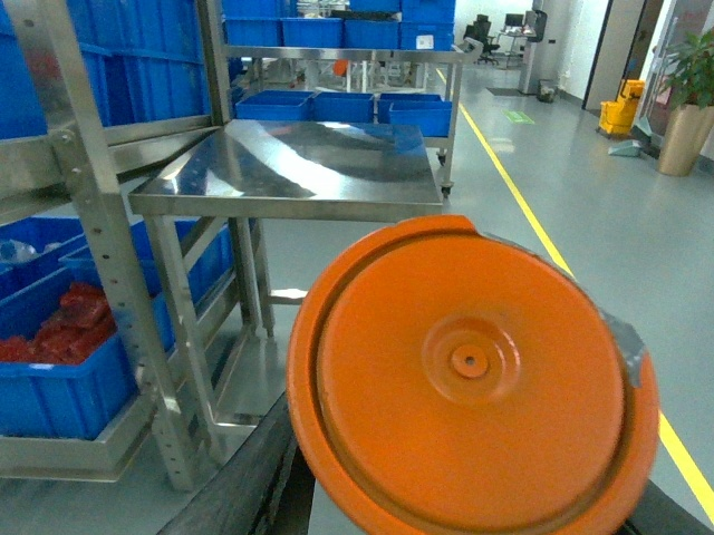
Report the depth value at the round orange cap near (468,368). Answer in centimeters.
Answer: 6.6
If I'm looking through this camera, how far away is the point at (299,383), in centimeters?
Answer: 6.6
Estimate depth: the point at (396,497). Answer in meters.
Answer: 0.062
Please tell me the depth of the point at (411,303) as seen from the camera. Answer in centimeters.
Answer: 6.7
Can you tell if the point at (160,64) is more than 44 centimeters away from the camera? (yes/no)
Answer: yes
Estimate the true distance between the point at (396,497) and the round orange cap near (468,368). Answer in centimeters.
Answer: 2.1
